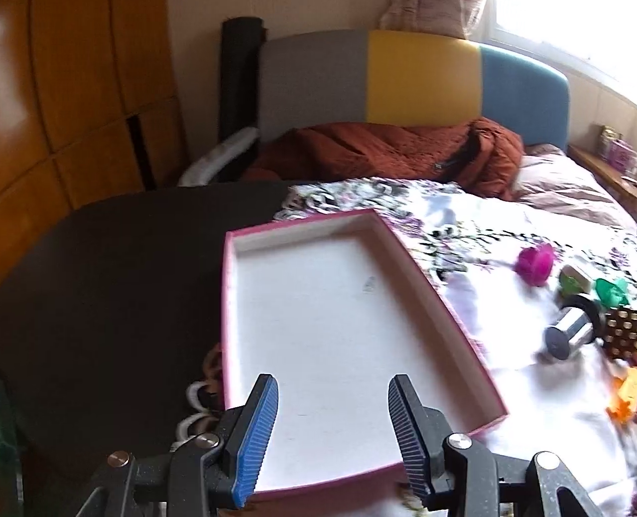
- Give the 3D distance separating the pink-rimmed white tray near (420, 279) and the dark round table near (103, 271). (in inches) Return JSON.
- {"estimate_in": 17.8}
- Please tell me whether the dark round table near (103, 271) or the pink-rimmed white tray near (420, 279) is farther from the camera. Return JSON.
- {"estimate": "dark round table"}
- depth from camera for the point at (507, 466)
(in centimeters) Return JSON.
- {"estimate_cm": 5.8}
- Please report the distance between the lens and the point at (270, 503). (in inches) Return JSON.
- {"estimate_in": 6.3}
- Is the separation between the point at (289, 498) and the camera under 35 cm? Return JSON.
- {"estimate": true}
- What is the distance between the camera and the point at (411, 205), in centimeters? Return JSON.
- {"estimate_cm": 47.7}
